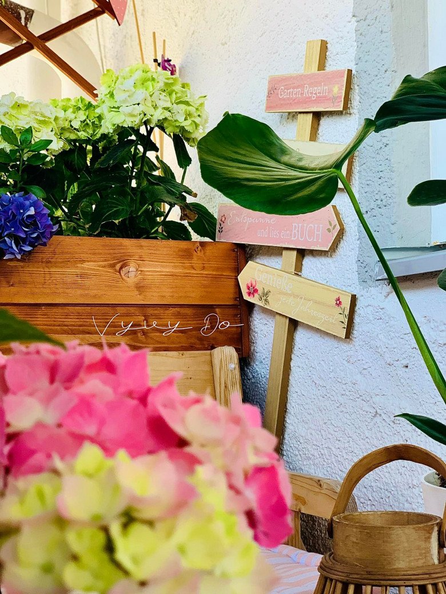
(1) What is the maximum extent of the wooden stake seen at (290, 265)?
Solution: 0.93 meters
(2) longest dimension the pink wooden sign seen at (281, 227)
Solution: 0.29 meters
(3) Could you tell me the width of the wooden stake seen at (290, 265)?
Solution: 0.04 meters
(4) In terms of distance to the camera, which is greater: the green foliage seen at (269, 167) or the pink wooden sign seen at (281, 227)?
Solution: The pink wooden sign
